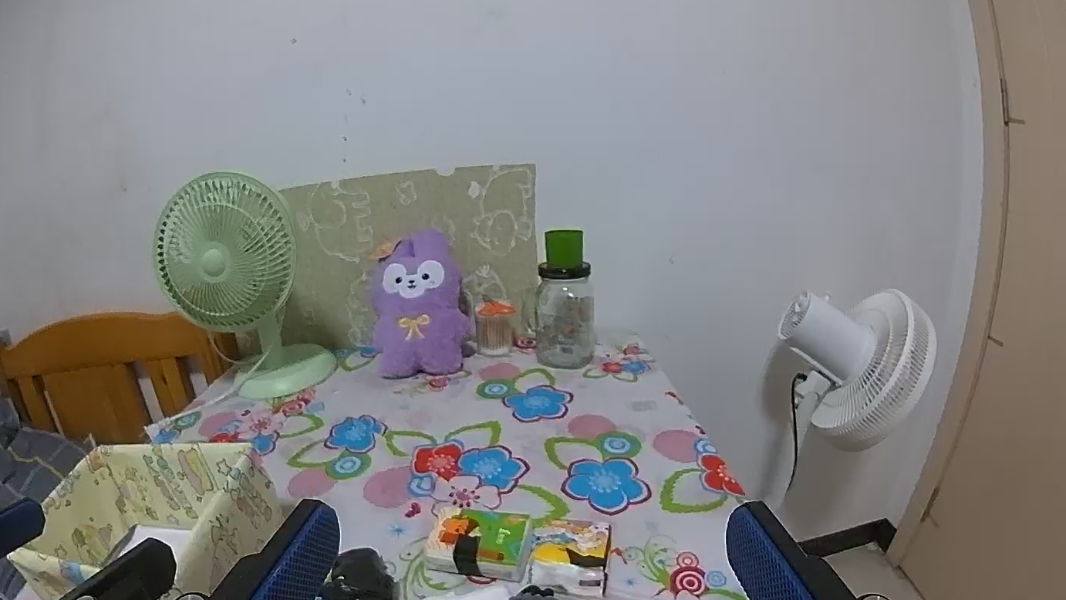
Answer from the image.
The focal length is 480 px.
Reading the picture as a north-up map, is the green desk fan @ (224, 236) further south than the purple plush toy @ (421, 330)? no
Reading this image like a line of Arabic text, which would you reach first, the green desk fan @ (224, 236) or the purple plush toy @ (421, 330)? the purple plush toy
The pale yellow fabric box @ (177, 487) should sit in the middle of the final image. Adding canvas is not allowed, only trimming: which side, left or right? right
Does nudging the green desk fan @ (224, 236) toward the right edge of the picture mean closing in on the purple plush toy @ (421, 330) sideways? yes
